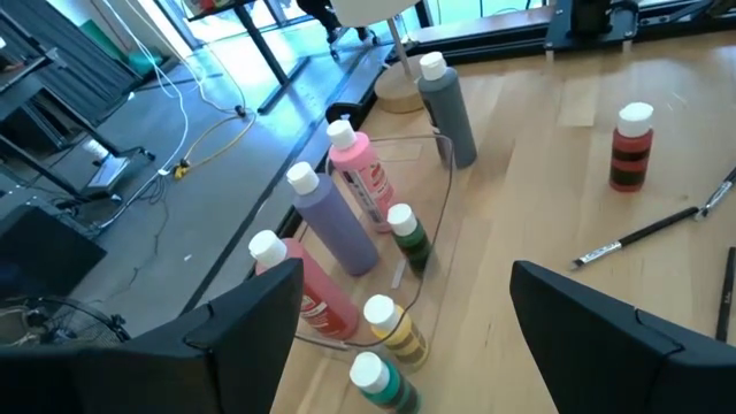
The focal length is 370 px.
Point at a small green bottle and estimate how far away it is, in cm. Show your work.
Pixel: (409, 235)
Edge pixels: (398, 245), (424, 232)
Size in the image = √((424 − 398)² + (245 − 232)²) = 29 px
Real size ≈ 3.1 cm
Distance = focal length × real size / size in the image = 370 × 3.1 / 29 = 39.6 cm
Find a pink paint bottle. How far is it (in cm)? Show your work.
Pixel: (353, 156)
Edge pixels: (346, 183), (381, 166)
Size in the image = √((381 − 346)² + (183 − 166)²) = 39 px
Real size ≈ 4.6 cm
Distance = focal length × real size / size in the image = 370 × 4.6 / 39 = 43.6 cm
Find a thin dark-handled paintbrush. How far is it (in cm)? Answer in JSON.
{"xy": [645, 231], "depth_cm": 37.0}
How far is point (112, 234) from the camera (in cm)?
253.3
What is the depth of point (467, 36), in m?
0.718
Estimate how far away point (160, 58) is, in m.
4.462
